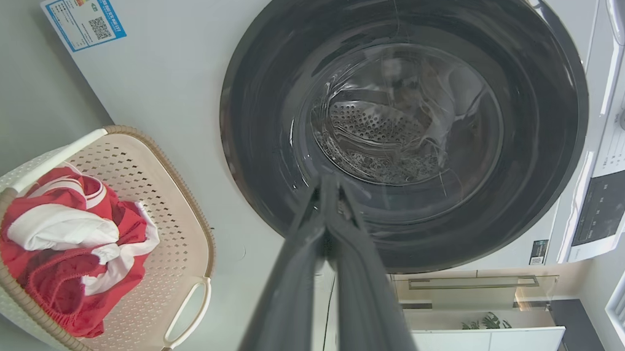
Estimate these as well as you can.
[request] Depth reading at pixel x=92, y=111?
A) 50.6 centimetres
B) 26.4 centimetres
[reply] A)
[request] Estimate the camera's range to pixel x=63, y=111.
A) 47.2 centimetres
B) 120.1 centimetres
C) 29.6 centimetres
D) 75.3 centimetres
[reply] A)
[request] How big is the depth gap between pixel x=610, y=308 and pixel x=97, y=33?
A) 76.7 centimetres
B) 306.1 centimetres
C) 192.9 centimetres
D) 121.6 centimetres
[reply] C)
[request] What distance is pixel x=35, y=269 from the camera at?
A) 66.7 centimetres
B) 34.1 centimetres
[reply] B)
